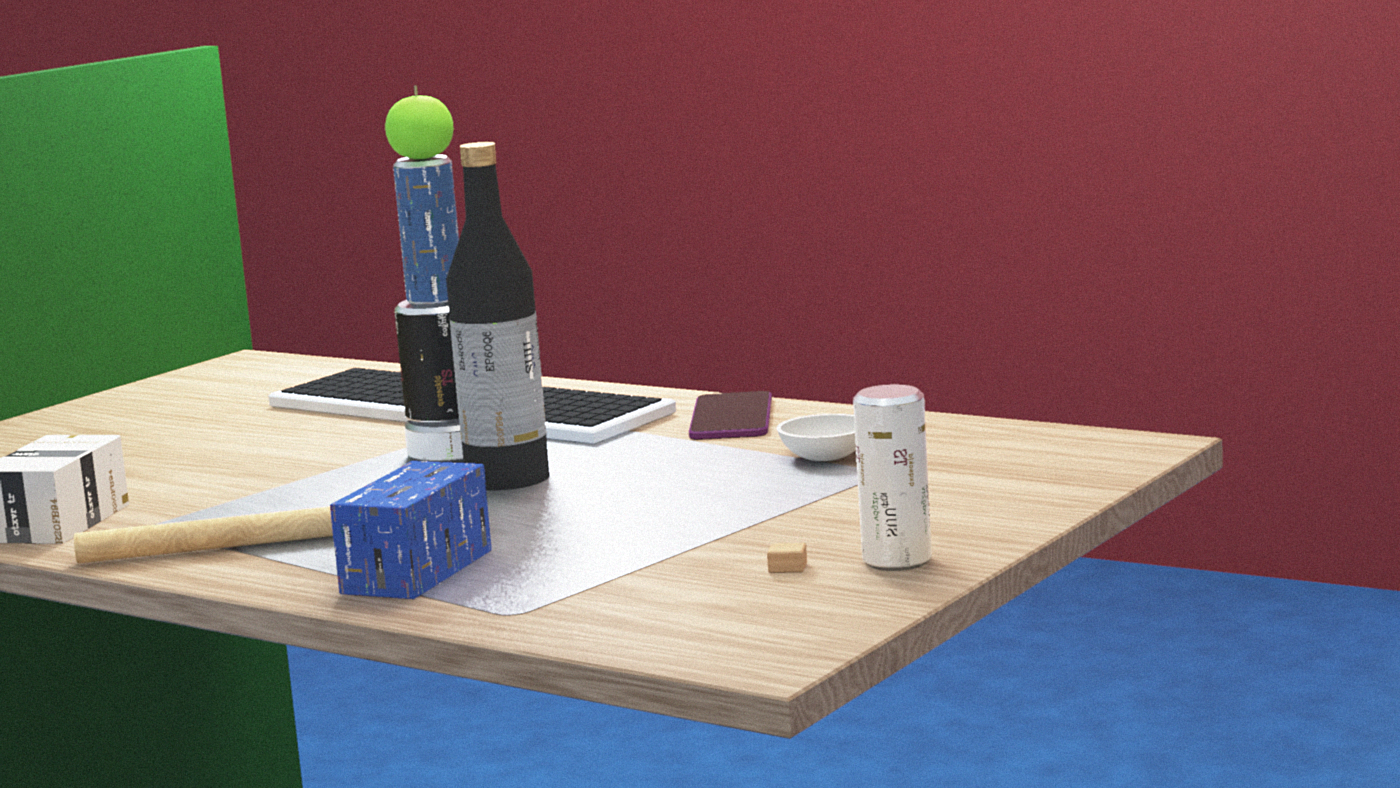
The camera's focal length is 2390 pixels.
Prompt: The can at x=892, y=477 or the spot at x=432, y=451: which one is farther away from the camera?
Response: the spot at x=432, y=451

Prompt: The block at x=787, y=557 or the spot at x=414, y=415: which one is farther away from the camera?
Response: the spot at x=414, y=415

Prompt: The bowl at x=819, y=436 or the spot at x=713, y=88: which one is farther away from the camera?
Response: the spot at x=713, y=88

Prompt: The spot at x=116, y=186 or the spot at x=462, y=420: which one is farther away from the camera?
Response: the spot at x=116, y=186

